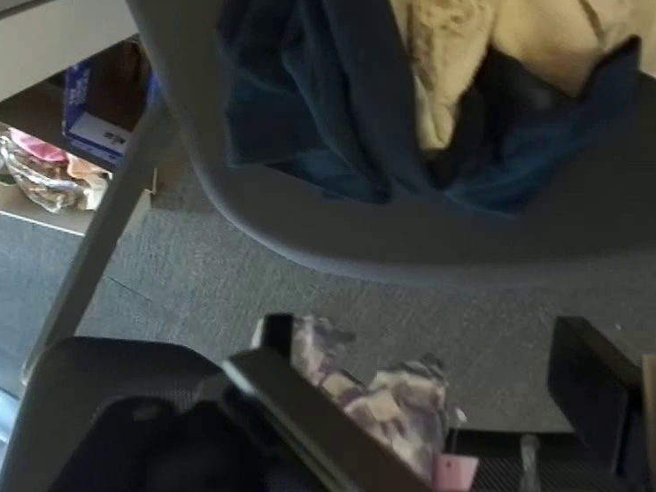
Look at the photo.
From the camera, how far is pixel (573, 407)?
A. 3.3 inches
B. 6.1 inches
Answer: B.
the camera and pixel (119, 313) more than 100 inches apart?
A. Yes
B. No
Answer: B.
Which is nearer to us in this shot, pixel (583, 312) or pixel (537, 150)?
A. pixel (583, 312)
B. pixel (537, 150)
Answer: B.
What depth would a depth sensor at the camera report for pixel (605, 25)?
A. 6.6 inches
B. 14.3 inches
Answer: B.
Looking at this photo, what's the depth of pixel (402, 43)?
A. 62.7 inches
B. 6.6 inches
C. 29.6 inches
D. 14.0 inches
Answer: D.
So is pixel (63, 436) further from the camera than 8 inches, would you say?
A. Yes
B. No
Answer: A.
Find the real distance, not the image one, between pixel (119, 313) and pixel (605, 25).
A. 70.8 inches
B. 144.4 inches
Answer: A.
